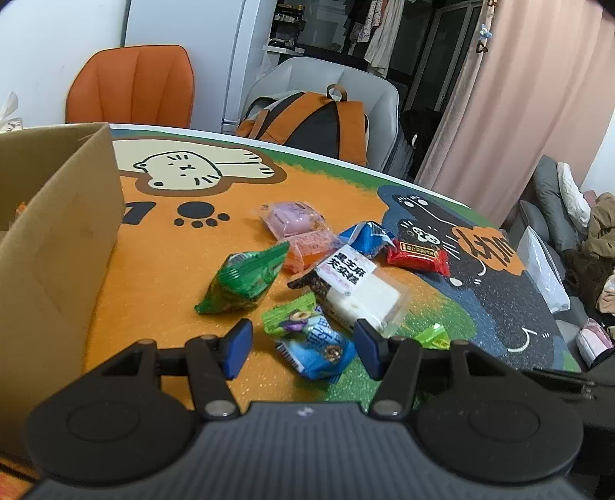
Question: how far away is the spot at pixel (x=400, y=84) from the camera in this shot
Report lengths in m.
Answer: 2.639 m

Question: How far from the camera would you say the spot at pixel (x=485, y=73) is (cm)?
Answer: 105.1 cm

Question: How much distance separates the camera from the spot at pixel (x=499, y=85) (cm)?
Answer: 108.7 cm

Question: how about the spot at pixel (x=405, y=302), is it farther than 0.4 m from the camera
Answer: no

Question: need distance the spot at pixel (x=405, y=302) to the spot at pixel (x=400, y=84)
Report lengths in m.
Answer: 3.255 m

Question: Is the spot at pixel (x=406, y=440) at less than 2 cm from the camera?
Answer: no

